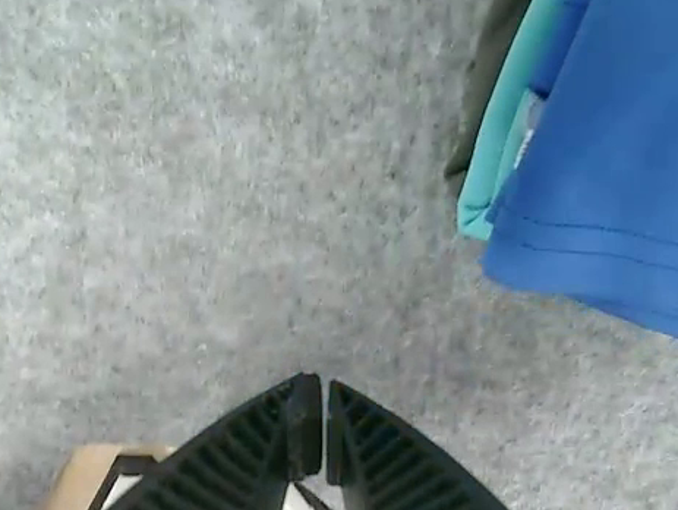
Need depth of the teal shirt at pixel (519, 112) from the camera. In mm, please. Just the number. 173
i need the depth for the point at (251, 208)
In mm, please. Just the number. 212
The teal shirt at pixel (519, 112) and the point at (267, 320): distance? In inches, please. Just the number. 4.2
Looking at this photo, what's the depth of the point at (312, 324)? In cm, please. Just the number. 22.5
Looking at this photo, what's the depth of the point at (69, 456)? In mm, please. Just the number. 250
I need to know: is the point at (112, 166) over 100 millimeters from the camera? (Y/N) Y
